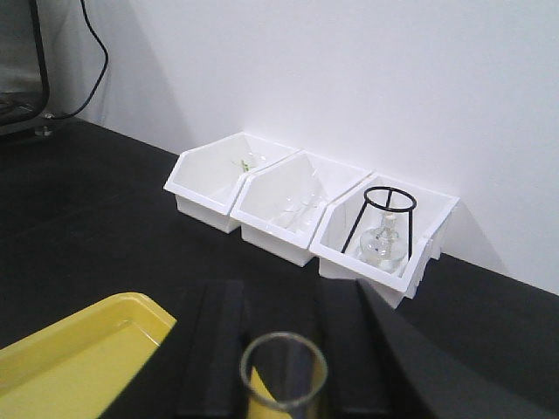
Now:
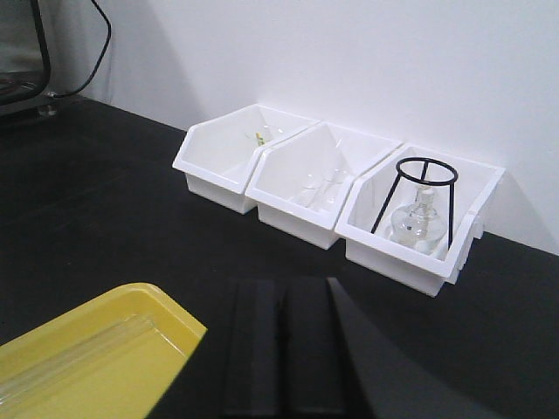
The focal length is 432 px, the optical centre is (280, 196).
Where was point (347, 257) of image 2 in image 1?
[320, 273]
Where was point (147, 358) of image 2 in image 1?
[140, 358]
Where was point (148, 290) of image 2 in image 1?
[139, 299]
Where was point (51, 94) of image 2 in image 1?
[49, 116]
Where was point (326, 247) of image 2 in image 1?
[301, 264]
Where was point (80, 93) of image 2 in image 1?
[76, 115]
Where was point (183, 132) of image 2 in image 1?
[175, 156]
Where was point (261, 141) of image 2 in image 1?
[246, 168]
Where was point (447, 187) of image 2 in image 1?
[407, 213]
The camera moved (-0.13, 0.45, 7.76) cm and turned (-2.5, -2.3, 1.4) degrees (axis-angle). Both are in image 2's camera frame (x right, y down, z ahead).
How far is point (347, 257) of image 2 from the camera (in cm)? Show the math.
Match in image 1: (320, 273)
Lens distortion: small
Without the rotation = (320, 273) rotated by (2.5, 2.3, -1.4) degrees = (339, 253)
Parallax in x = 339 - 347 = -8 px, too small to triangulate
Estimated depth ≈ 62.1 cm
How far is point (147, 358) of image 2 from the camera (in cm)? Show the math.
Match in image 1: (140, 358)
Lens distortion: small
Without the rotation = (140, 358) rotated by (2.5, 2.3, -1.4) degrees = (165, 338)
Parallax in y = 338 - 358 = -20 px
Pixels from centre = 338 - 196 = 142 px
Depth = (focal length × move down - pixels from centre × move ahead) / parallax = (432 × 0.45 - 142 × 7.76) / (-20) = (194.4 - 1101.92) / (-20) = -907.52 / (-20) = 45.4 cm
